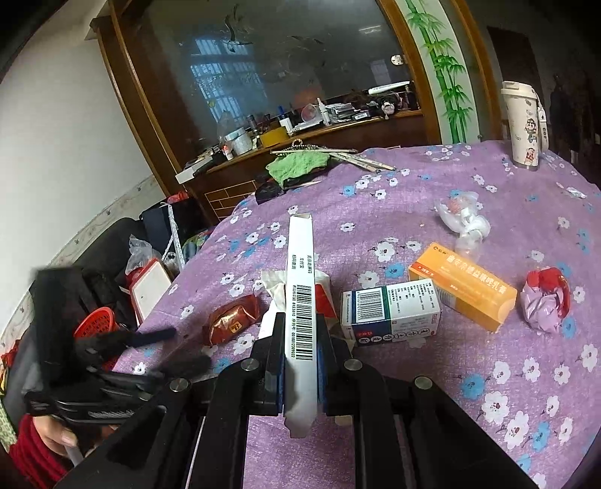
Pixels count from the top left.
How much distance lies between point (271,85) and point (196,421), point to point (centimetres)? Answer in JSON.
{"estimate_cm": 106.8}
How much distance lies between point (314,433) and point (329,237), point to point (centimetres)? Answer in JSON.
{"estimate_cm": 24.2}
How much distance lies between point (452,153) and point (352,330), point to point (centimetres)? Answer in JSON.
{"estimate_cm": 51.8}
